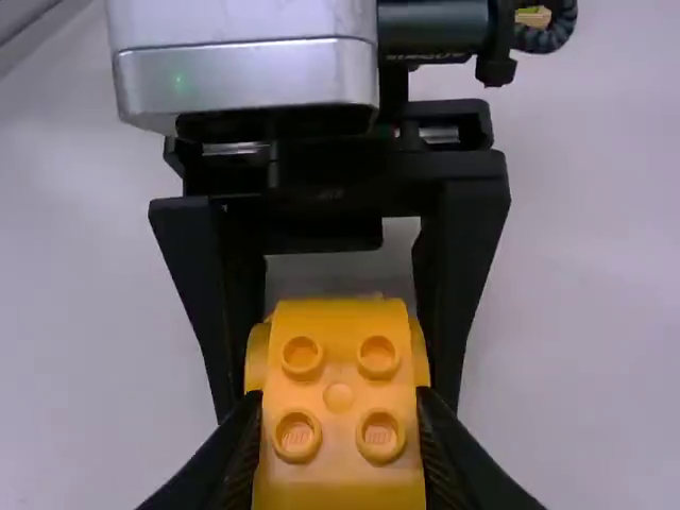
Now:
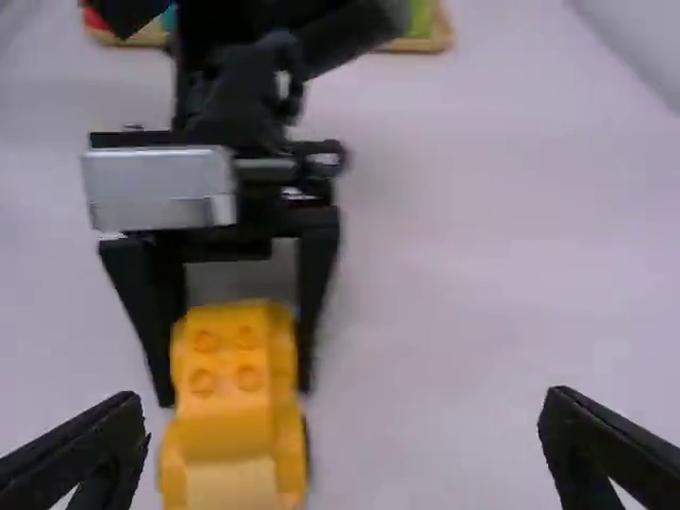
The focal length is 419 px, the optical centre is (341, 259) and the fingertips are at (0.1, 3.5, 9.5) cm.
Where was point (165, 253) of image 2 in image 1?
[240, 228]
